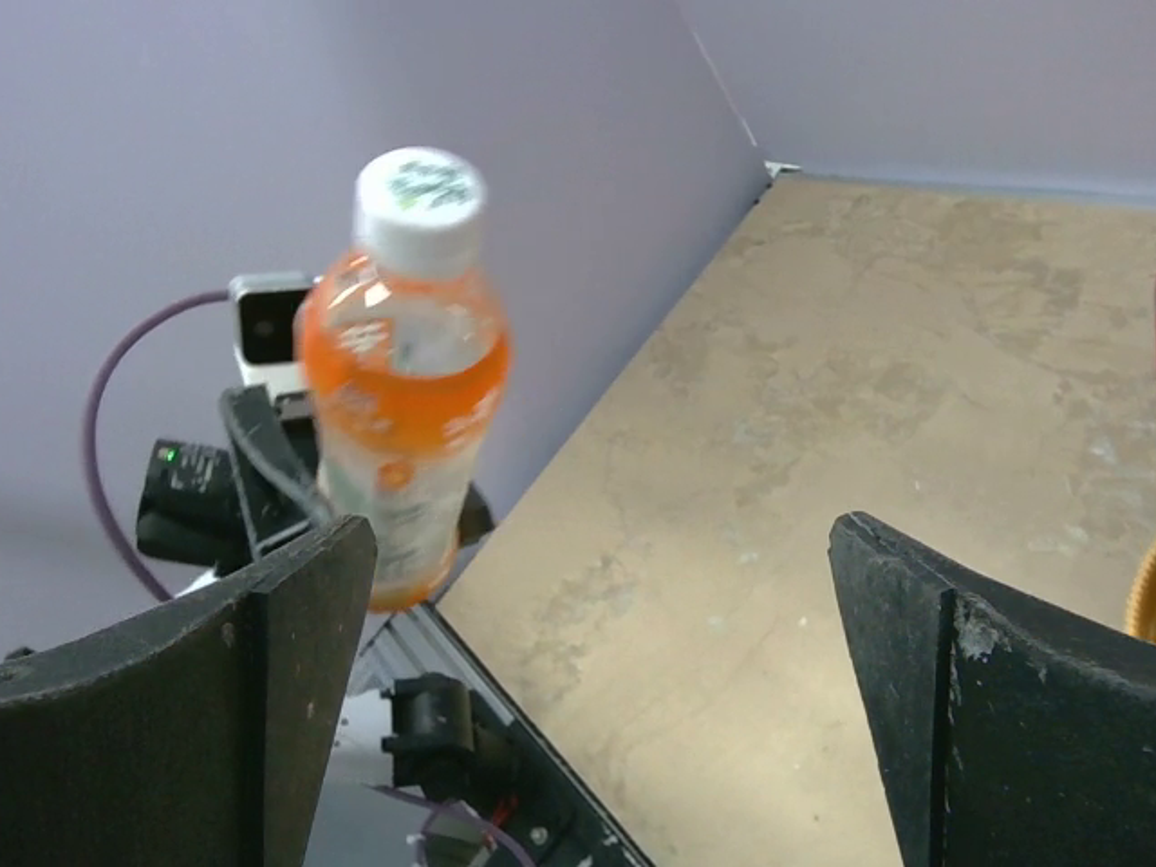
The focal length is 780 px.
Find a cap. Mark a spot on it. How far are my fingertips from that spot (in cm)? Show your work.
Where the fingertips would meet: pixel (601, 527), depth ≈ 15.0 cm
Cap: pixel (421, 194), depth ≈ 19.0 cm
Forward = object depth - fingertip depth = 19.0 - 15.0 = 4.0 cm
Right of the fingertips ≈ -4.4 cm
Down from the fingertips ≈ -7.7 cm
Total distance = √(forward² + right² + down²) = √(4.0² + (-4.4)² + (-7.7)²) = 9.7 cm
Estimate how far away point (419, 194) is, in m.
0.19
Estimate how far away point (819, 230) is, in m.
0.92
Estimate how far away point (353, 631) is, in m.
0.14
